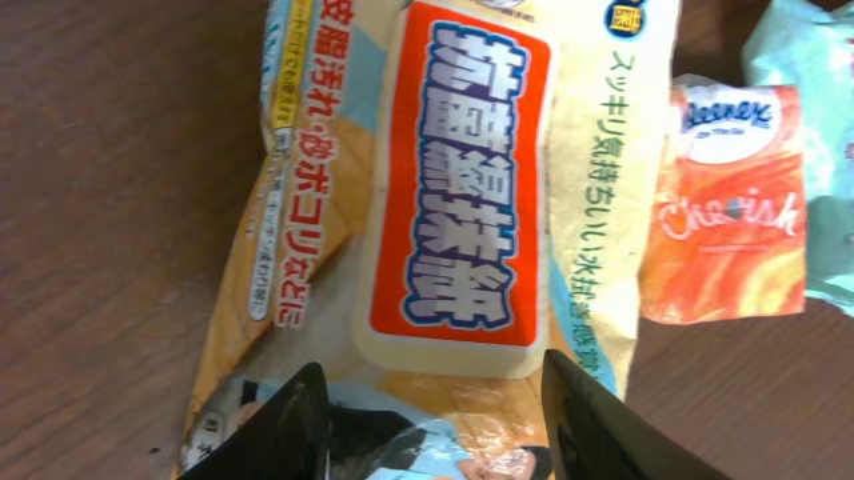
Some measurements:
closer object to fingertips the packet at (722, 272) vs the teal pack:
the packet
